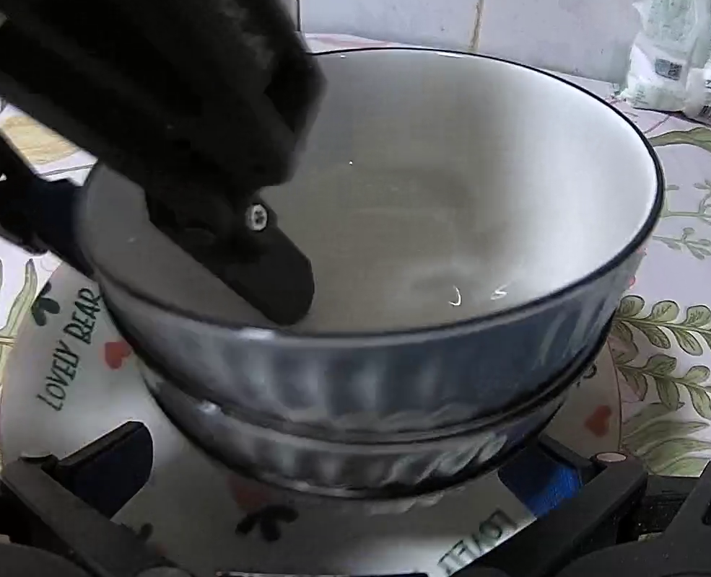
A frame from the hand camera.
lens-to-pixel (668, 180) distance:
31.9 centimetres
depth at pixel (593, 47):
39.3 centimetres
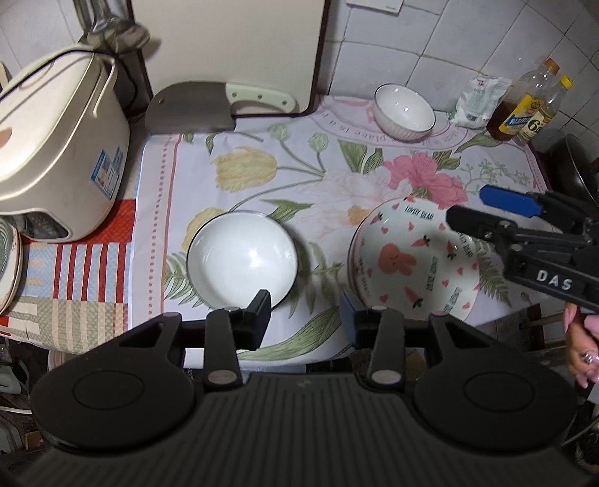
lens-to-pixel (98, 150) distance:
28.5 centimetres
depth at pixel (294, 233):
39.1 centimetres
